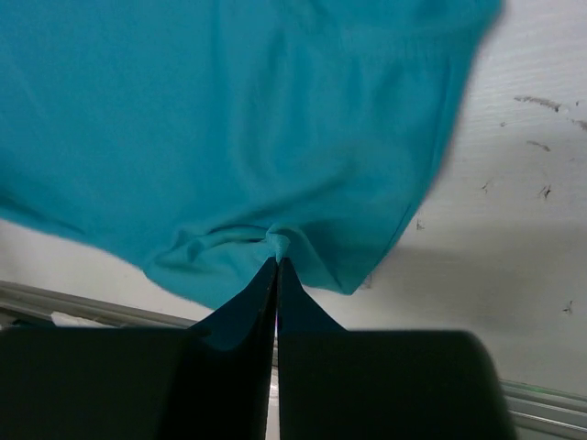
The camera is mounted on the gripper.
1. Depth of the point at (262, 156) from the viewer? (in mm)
around 195 mm
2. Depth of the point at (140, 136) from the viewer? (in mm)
around 237 mm
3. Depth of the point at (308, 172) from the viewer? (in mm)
around 184 mm
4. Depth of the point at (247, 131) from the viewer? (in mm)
around 192 mm
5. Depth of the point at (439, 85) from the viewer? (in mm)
around 142 mm
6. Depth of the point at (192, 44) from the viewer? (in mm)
around 184 mm
